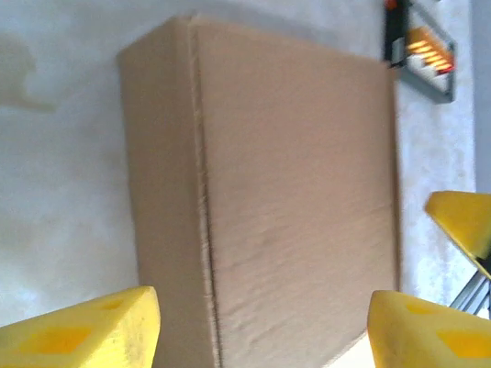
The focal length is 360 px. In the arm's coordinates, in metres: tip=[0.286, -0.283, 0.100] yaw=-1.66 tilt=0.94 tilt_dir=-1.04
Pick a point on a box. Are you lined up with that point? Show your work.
Box: at (286, 209)
Where the gripper would land if lowered vertically: (114, 261)
Error right in the image ≈ 0.048 m
Error up in the image ≈ 0.022 m
Image right, in the arm's axes = (cos(yaw), sin(yaw)) = (cos(-1.66), sin(-1.66)) = (-0.089, -0.996)
Image up, in the arm's axes = (-sin(yaw), cos(yaw)) = (0.996, -0.089)
Move = error right * image right + error up * image up = 0.048 * (-0.089, -0.996) + 0.022 * (0.996, -0.089) = (0.018, -0.050) m
Target = tip + move = (0.286, -0.283) + (0.018, -0.050) = (0.304, -0.333) m
Distance to move = sqrt(0.018^2 + (-0.050)^2) = 0.053 m
Lined up (within 0.02 m)? 0.053 >= 0.02, so no
